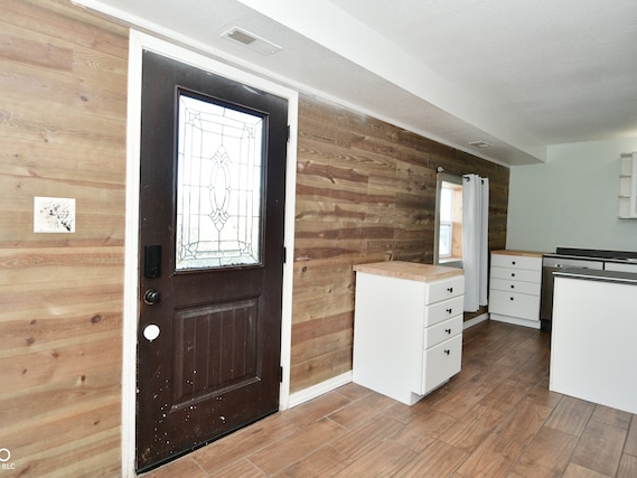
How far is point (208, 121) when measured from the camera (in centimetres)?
207

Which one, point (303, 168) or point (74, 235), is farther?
point (303, 168)

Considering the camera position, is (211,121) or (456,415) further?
(456,415)

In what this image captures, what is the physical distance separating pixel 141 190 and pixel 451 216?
3.77 metres

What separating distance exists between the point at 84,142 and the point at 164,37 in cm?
68

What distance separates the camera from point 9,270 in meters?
1.50

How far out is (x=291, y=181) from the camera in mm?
2503

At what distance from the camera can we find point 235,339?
2.26m

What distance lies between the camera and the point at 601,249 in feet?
15.7

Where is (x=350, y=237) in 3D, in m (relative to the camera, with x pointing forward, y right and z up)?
(3.01, 0.27, 0.01)

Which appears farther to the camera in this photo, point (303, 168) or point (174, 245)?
point (303, 168)

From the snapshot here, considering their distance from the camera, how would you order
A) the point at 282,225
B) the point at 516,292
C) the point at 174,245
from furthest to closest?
the point at 516,292 → the point at 282,225 → the point at 174,245

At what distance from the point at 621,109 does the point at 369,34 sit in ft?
9.54

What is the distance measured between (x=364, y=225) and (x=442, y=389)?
1.48m

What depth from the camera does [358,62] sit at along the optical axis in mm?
2172

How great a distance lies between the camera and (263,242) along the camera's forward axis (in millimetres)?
2366

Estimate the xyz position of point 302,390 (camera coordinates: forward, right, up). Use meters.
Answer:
(2.69, -0.11, -1.11)

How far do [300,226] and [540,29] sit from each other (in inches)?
74.9

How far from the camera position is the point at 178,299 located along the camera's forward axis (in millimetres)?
1979

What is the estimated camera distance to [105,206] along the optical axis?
173cm

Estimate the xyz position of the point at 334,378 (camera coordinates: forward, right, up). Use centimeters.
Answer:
(292, 13, -112)

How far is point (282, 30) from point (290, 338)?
1.89 meters

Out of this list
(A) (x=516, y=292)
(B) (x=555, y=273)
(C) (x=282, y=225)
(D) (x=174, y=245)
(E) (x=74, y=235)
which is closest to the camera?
(E) (x=74, y=235)
